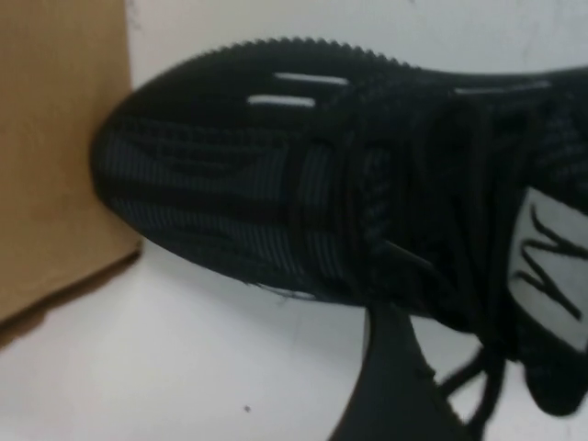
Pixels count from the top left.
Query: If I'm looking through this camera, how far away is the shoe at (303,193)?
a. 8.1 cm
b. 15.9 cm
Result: b
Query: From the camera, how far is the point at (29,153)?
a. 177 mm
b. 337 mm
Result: a
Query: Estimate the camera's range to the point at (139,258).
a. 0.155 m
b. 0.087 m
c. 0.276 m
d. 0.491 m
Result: c
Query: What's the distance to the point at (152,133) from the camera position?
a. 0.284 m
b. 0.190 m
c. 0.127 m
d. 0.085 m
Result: b
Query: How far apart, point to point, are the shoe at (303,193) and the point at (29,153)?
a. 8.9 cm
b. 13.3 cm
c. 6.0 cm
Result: a
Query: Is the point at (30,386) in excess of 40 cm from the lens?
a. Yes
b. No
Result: b
